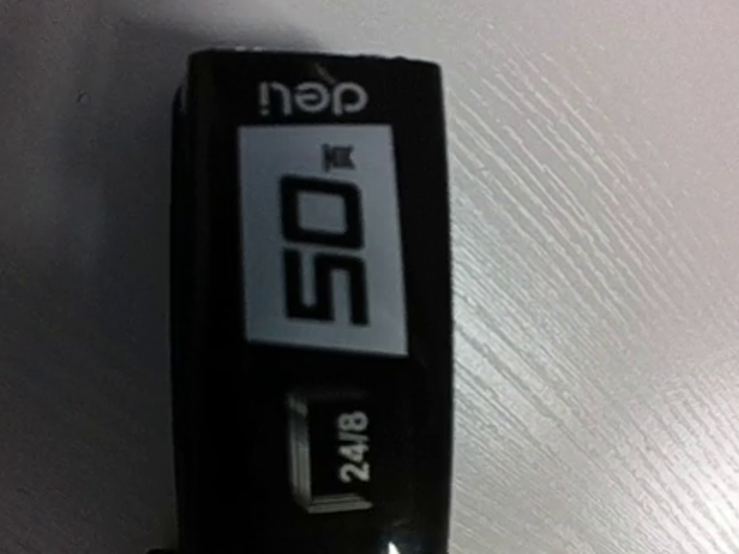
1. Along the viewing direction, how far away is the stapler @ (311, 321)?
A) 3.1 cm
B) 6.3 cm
B) 6.3 cm
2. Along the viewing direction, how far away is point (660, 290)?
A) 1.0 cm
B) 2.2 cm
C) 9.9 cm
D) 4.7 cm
C) 9.9 cm
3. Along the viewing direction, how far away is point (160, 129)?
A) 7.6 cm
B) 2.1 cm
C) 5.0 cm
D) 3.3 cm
A) 7.6 cm
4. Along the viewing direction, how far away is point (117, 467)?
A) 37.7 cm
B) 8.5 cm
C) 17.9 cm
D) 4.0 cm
B) 8.5 cm
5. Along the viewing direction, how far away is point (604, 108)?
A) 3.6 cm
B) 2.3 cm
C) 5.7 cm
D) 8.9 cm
D) 8.9 cm
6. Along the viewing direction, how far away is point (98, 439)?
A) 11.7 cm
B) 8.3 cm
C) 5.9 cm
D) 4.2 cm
B) 8.3 cm
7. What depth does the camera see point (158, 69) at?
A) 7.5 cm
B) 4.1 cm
A) 7.5 cm
